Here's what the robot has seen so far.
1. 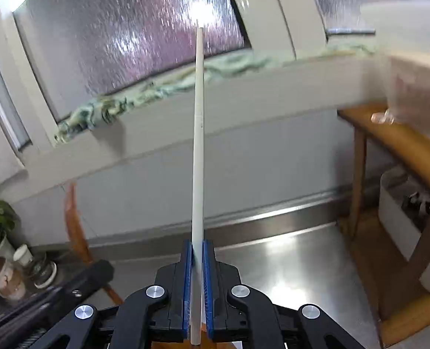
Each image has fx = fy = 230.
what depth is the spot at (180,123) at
Somewhere near 0.281 metres.
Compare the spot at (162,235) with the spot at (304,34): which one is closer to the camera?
That would be the spot at (304,34).
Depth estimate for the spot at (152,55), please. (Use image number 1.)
Close to 0.275 metres.
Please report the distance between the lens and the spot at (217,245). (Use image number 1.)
It's 0.365 metres away.
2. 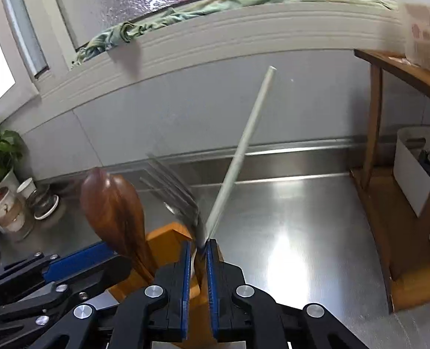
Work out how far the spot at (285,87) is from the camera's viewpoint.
Its depth is about 0.279 metres.
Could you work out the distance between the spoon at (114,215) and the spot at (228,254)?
About 0.159 metres, straight-line.
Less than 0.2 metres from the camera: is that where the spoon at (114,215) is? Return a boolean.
true
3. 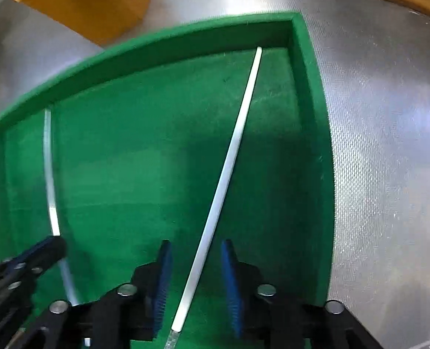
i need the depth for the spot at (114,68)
Approximately 0.141 metres.
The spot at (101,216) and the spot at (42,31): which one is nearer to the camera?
Closer: the spot at (101,216)
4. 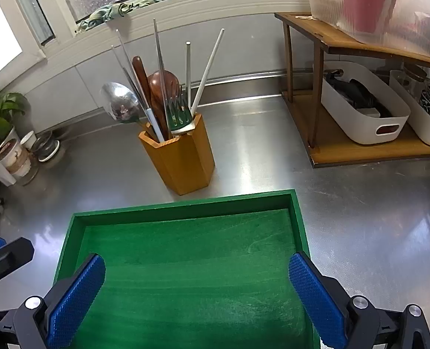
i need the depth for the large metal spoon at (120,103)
I'd estimate 0.270 metres.
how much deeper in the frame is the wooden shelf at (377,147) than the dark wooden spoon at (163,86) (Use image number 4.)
Estimated 0.045 metres.
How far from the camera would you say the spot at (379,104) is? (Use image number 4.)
About 0.352 metres.
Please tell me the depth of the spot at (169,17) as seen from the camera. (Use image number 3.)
About 0.157 metres from the camera.
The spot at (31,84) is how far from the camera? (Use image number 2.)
The camera is 0.295 metres from the spot at (31,84).
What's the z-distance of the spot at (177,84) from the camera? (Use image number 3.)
The spot at (177,84) sits about 0.144 metres away.
